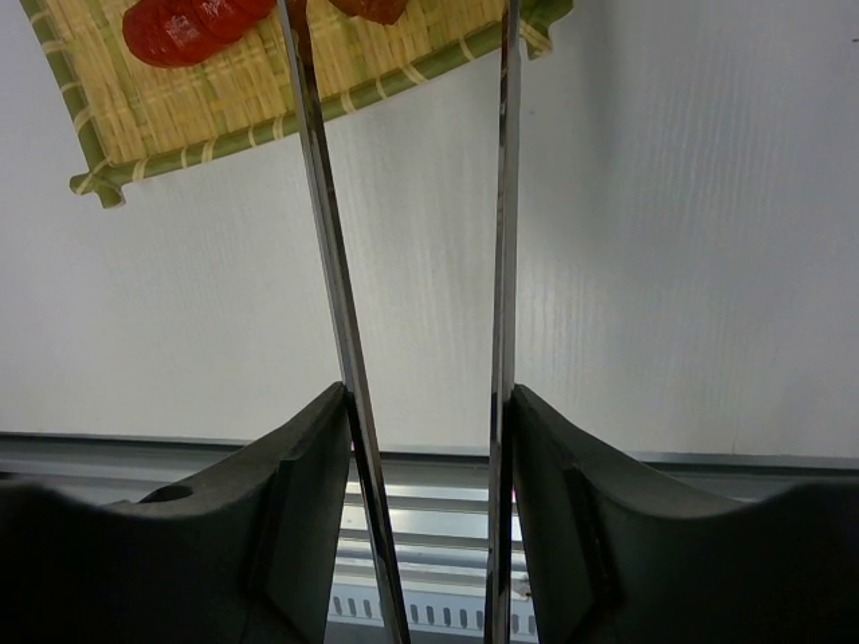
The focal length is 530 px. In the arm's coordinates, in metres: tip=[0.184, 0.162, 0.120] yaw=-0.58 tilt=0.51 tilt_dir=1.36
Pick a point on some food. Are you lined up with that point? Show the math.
Food: at (168, 32)
Spot straight below the gripper: (476, 279)
Gap right in the picture ≈ -0.116 m
Gap up in the picture ≈ 0.103 m
Picture right, in the arm's axes = (cos(yaw), sin(yaw)) = (cos(-0.58), sin(-0.58)) = (0.836, -0.548)
Picture up, in the arm's axes = (-sin(yaw), cos(yaw)) = (0.548, 0.836)
Move = gap right × picture right + gap up × picture up = -0.116 × (0.836, -0.548) + 0.103 × (0.548, 0.836) = (-0.041, 0.150) m
Goal = tip + move = (0.184, 0.162) + (-0.041, 0.150) = (0.143, 0.312) m
Length of the move = √((-0.041)² + 0.150²) = 0.156 m
Lined up (within 0.02 m)? 0.156 ≥ 0.02, so no
